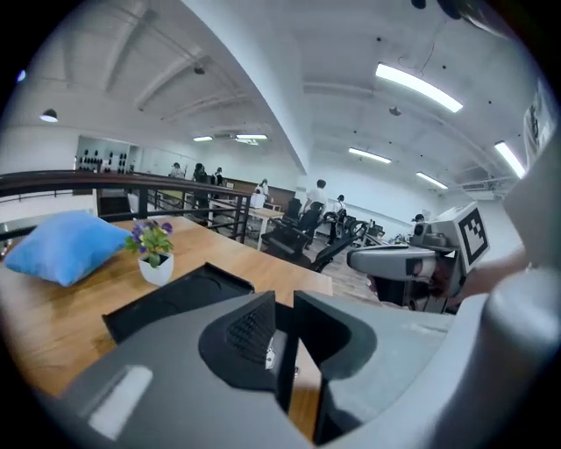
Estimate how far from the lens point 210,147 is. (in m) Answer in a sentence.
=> The depth is 5.0 m.
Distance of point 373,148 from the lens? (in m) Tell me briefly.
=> Roughly 3.2 m from the viewpoint.
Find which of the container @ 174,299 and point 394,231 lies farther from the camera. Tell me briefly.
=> point 394,231
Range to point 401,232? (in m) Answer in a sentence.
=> Its depth is about 3.5 m.
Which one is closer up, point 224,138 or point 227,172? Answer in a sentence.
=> That would be point 224,138.
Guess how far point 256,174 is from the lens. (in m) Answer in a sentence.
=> I'd say 4.8 m.
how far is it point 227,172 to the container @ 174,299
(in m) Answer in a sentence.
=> I get 5.8 m.
